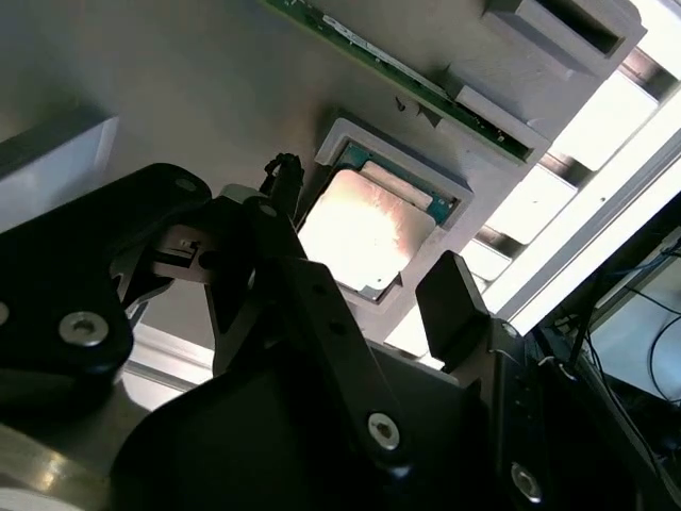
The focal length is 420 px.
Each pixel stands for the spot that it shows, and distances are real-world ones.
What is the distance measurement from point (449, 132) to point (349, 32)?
43 millimetres

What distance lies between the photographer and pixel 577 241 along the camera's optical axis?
0.185 meters

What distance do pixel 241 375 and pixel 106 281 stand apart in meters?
0.028

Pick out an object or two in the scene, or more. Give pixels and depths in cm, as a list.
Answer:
- cpu [356,228]: 15.7 cm

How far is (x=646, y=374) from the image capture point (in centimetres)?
126.0

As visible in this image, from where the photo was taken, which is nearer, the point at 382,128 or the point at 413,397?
the point at 413,397

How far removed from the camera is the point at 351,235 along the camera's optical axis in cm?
15.8

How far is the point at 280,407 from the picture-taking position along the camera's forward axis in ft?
0.229

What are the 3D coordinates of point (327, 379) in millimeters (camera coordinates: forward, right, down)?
(70, -2, 21)

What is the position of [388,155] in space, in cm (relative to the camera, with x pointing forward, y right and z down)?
(14.5, 1.7, -3.3)

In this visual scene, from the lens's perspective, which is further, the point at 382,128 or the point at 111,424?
the point at 382,128

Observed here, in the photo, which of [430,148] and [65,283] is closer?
[65,283]

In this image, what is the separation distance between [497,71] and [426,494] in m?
0.130

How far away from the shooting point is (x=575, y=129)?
158 mm

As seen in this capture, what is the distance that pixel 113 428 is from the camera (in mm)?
62

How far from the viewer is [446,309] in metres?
0.134

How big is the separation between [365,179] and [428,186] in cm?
2.4

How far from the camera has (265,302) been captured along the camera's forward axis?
0.319 ft
